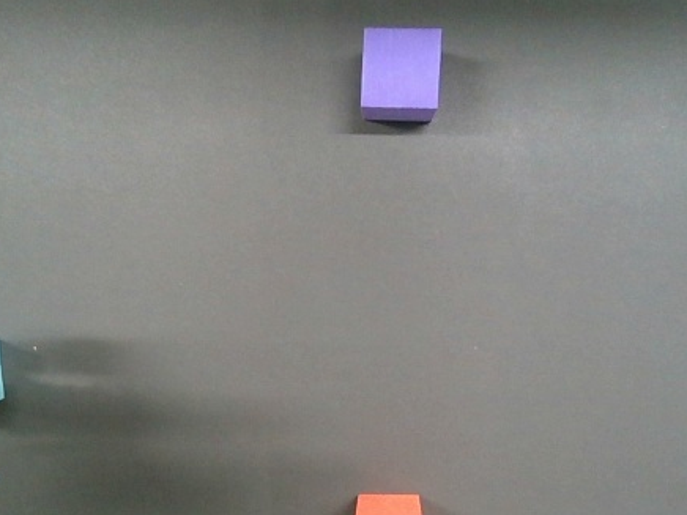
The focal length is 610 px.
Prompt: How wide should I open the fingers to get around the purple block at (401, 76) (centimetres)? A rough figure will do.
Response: 6 centimetres

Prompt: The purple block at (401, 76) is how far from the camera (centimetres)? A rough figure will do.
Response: 48 centimetres

